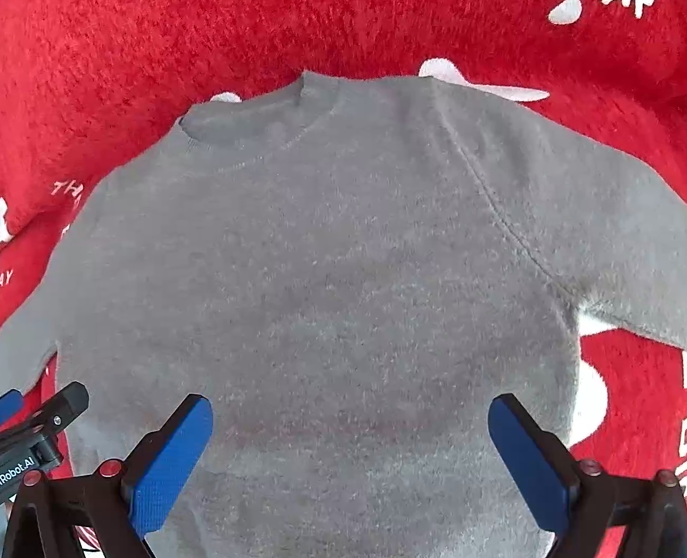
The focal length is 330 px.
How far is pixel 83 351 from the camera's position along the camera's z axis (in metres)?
0.214

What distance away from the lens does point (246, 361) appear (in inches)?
7.01

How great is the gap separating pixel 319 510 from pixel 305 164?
0.213m

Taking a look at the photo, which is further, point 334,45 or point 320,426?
point 334,45

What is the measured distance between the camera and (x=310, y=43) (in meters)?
0.201

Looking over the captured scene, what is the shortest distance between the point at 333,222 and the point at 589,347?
0.169 meters

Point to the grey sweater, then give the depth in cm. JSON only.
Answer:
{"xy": [336, 314], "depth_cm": 17.5}

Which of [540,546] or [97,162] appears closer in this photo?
[540,546]

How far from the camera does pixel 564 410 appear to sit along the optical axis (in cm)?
13.0

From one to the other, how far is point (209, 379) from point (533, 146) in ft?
0.838

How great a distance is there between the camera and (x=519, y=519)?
0.120 meters

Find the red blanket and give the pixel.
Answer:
(197, 21)

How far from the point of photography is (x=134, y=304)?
0.212m

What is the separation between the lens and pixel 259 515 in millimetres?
148

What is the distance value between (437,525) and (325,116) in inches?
10.66

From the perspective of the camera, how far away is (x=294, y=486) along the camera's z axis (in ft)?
0.494

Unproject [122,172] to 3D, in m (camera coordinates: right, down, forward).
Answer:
(-0.222, -0.110, 0.262)

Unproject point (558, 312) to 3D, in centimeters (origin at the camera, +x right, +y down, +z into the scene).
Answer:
(11.4, 1.6, 14.6)

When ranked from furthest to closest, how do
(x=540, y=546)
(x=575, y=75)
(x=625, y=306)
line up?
(x=575, y=75) → (x=625, y=306) → (x=540, y=546)
